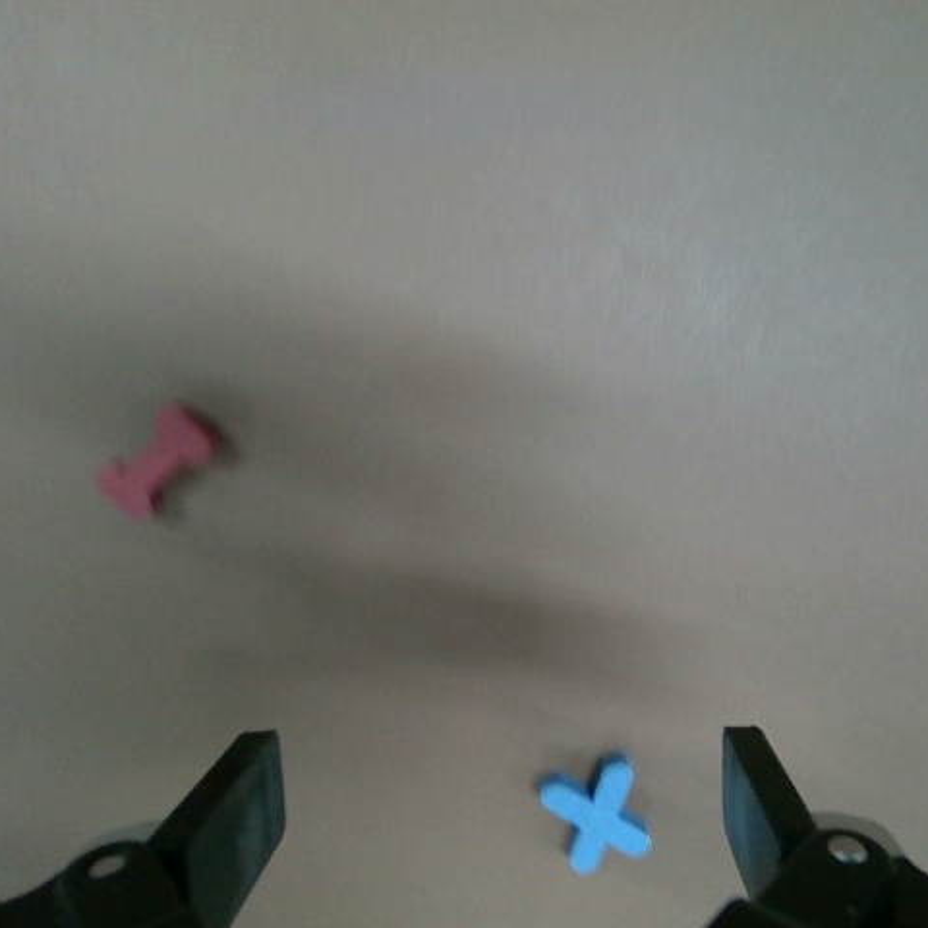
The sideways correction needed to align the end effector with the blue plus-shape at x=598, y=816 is 0.024 m right.
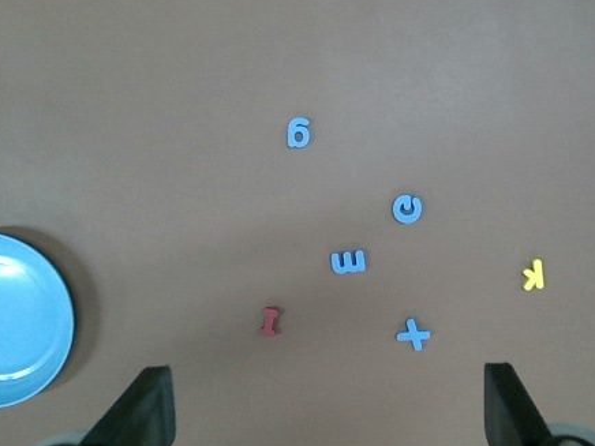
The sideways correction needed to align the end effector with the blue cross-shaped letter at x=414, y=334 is 0.070 m right.
